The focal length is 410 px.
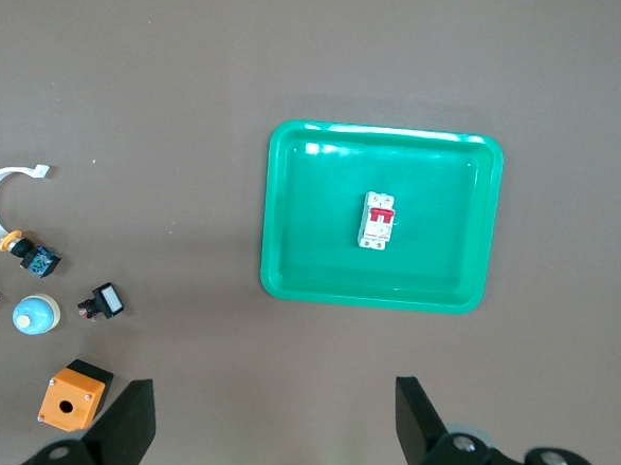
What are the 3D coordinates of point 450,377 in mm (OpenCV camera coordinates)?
(222, 232, 651)

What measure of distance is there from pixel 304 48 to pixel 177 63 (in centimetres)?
18.7

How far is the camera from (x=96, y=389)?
2.015 ft

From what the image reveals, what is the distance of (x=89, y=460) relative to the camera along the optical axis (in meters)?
0.101

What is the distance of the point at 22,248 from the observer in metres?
0.612

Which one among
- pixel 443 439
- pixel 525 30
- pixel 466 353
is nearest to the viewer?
pixel 443 439

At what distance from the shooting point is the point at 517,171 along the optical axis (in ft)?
1.985

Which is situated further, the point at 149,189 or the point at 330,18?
the point at 149,189

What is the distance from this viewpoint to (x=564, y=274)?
625 mm

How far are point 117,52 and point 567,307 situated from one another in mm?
778

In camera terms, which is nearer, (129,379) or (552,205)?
(552,205)

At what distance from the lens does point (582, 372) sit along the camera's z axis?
2.118 feet

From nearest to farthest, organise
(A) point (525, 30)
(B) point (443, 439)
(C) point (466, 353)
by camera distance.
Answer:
(B) point (443, 439), (A) point (525, 30), (C) point (466, 353)

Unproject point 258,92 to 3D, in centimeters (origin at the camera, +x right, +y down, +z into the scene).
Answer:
(-7.6, -20.5, 59.8)

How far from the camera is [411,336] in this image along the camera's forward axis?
643 mm

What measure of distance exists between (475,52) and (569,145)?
0.193m

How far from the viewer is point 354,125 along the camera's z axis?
0.582 m

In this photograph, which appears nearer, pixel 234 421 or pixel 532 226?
pixel 532 226

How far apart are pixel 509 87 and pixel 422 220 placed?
0.737 ft

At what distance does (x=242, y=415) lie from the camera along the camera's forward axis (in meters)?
0.669

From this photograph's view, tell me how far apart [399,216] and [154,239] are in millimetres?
377

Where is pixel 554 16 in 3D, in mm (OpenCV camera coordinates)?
(340, -301, 575)

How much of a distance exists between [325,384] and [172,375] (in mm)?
250
